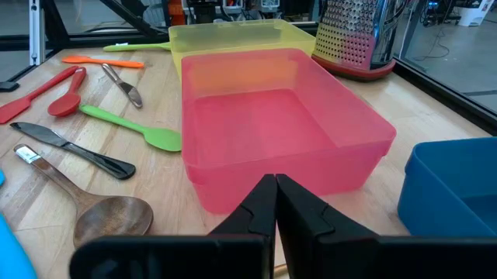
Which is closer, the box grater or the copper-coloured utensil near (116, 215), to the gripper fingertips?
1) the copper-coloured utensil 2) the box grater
1) the copper-coloured utensil
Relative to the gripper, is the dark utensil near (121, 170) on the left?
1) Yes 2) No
1) Yes
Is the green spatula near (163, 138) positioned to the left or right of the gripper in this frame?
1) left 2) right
1) left
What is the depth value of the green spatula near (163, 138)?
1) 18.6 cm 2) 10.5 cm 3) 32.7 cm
3) 32.7 cm
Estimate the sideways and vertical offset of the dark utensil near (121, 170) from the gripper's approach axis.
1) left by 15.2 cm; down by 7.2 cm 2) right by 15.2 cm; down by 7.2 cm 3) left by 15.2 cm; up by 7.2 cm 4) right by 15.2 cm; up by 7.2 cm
1) left by 15.2 cm; down by 7.2 cm
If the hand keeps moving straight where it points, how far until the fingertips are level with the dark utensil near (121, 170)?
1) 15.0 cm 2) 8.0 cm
1) 15.0 cm
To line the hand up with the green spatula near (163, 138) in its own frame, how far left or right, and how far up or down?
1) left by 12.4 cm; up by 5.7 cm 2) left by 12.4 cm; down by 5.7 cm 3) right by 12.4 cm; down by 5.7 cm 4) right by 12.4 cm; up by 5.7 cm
2) left by 12.4 cm; down by 5.7 cm
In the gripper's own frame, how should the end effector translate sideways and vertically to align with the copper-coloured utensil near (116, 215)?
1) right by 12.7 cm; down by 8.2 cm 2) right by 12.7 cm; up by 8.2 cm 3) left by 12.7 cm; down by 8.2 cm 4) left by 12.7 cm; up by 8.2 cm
3) left by 12.7 cm; down by 8.2 cm
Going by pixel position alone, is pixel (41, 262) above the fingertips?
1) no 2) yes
1) no
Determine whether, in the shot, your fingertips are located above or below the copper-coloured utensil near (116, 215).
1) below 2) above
2) above
